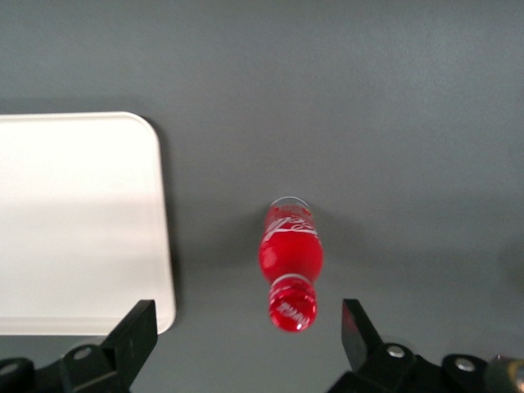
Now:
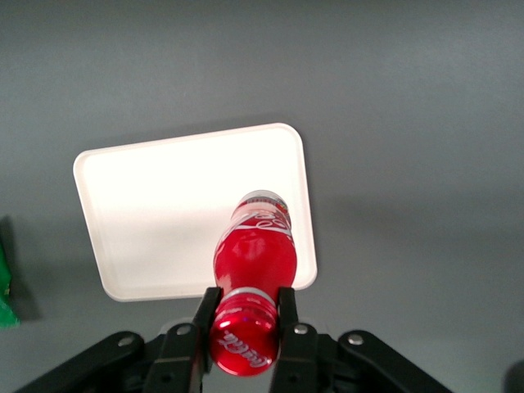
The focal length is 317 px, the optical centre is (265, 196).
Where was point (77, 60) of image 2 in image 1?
out of view
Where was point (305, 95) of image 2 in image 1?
[166, 76]
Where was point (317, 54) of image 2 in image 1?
[184, 20]
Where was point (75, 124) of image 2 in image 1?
out of view
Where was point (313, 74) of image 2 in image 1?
[178, 47]
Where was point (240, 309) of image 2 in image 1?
moved
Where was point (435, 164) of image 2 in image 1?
[334, 189]
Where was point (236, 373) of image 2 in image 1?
moved
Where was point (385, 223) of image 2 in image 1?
hidden
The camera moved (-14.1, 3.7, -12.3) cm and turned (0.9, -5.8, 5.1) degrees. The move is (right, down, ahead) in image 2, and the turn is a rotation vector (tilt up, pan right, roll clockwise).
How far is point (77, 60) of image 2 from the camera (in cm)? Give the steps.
Match in image 1: out of view, so can't triangulate
Depth ~ 49.0 cm
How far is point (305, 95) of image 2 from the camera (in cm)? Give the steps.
Match in image 1: (166, 76)
Lens distortion: small
Without the rotation = (166, 76) rotated by (-0.9, 5.8, -5.1) degrees = (191, 92)
Shift in x = 191 - 305 = -114 px
Pixels from centre = 191 - 265 = -74 px
Depth = (focal length * move right - pixels from centre * move ahead) / shift = (317 * (-14.1) - (-74) * (-12.3)) / (-114) = (-4469.7 - 910.2) / (-114) = -5379.9 / (-114) = 47.2 cm
